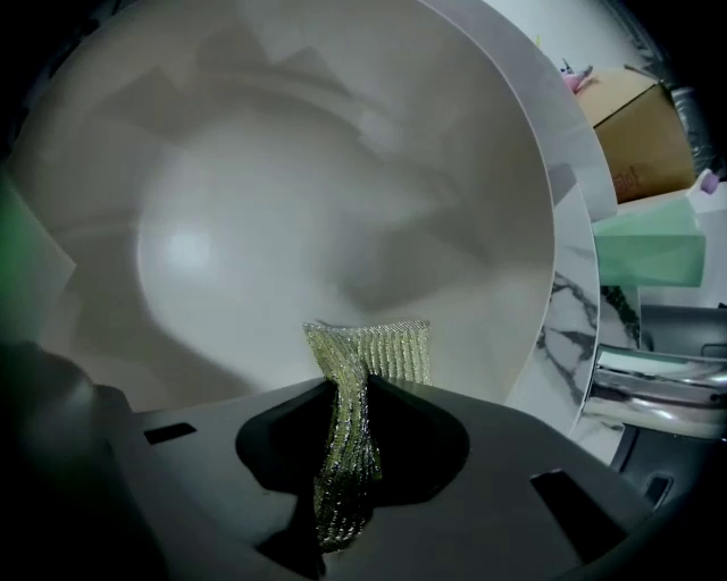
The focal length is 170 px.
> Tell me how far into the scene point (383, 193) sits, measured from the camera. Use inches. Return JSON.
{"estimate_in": 4.3}
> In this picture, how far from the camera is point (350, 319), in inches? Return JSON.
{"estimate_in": 4.6}
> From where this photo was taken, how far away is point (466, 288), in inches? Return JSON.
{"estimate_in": 3.9}
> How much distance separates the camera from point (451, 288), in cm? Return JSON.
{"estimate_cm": 10.4}
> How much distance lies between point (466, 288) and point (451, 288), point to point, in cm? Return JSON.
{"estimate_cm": 0.9}
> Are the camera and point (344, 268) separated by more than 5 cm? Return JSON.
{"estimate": true}
